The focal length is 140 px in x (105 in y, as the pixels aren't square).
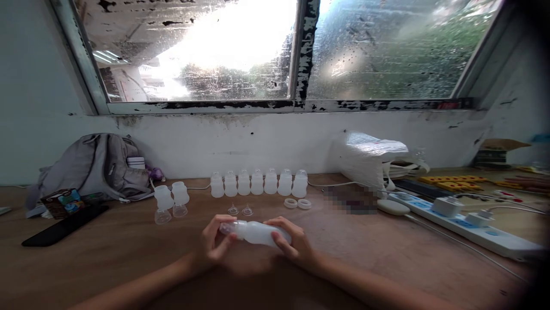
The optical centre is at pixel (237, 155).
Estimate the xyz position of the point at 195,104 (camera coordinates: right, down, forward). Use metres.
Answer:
(-0.194, -0.313, 0.626)

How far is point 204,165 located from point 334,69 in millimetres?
874

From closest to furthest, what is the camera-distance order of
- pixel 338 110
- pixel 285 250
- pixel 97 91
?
pixel 285 250 → pixel 97 91 → pixel 338 110

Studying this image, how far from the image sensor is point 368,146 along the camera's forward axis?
497 mm

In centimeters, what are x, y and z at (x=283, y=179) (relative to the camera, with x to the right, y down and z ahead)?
(17.7, 12.3, 52.1)

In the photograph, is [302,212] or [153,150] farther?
[153,150]

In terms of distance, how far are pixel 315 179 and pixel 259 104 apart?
1.819 ft

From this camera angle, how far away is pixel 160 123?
61.8 cm

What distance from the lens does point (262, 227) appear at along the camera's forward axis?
10.95 inches

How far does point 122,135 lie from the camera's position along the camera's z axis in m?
0.63

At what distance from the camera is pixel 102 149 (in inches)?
21.80

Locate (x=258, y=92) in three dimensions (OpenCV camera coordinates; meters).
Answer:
(0.100, -0.385, 0.632)

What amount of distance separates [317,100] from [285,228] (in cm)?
76.8

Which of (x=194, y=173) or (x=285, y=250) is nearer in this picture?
(x=285, y=250)

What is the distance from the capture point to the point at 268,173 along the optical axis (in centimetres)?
52.5

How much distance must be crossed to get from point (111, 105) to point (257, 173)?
2.512 ft

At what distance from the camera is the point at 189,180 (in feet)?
2.34

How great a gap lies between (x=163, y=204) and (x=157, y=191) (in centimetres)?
6.3

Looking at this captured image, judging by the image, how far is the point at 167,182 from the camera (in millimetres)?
677

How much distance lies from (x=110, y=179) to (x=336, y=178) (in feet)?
3.39

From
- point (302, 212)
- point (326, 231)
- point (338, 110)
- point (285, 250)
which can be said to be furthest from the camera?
point (338, 110)

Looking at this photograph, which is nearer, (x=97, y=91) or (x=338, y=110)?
(x=97, y=91)

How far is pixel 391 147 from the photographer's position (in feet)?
1.47
